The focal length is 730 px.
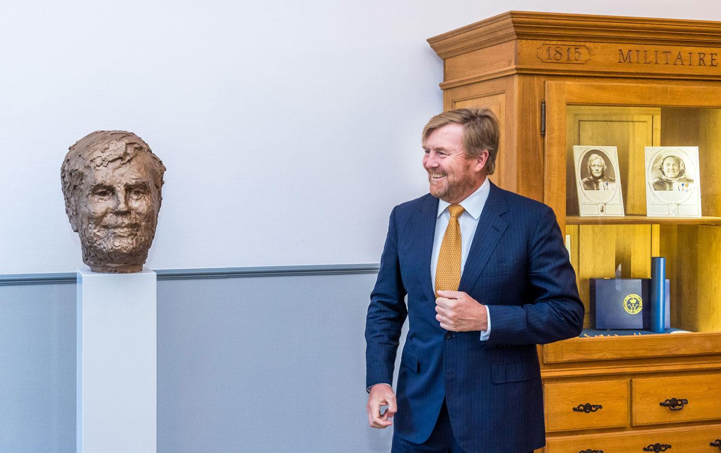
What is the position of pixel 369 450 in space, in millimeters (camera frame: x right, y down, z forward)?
(38, 975, 3205)

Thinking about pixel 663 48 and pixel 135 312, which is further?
pixel 663 48

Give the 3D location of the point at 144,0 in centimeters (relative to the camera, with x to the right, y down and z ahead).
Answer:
(-84, -88, 285)

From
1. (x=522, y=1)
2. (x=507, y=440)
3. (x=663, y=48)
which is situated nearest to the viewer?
(x=507, y=440)

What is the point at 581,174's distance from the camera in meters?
2.79

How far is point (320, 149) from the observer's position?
10.2ft

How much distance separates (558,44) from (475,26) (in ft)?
1.06

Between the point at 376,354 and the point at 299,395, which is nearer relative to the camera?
the point at 376,354

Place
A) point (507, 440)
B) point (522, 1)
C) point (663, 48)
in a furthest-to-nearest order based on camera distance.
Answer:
point (522, 1)
point (663, 48)
point (507, 440)

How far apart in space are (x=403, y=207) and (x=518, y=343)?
55 cm

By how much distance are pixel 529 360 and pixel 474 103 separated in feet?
3.99

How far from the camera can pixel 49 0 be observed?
2.74m

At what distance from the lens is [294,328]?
10.2 feet

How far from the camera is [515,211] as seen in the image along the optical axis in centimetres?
211

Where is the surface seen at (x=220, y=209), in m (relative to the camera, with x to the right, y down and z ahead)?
(-0.57, -0.07, 2.99)

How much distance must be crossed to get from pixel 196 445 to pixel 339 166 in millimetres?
1292

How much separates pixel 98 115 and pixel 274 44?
754 mm

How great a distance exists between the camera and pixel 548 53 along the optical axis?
2.66m

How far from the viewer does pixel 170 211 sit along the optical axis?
9.62ft

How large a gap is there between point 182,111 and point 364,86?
0.78 m

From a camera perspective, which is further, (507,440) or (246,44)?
(246,44)

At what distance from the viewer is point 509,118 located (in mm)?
2666

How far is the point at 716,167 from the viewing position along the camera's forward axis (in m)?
2.92
